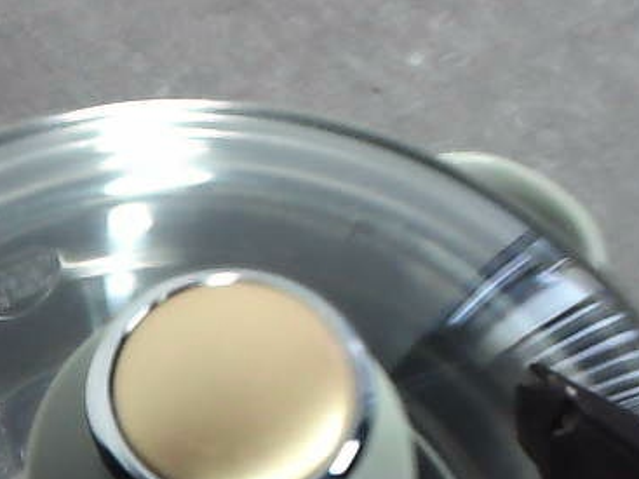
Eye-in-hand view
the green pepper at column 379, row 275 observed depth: No green pepper in view.
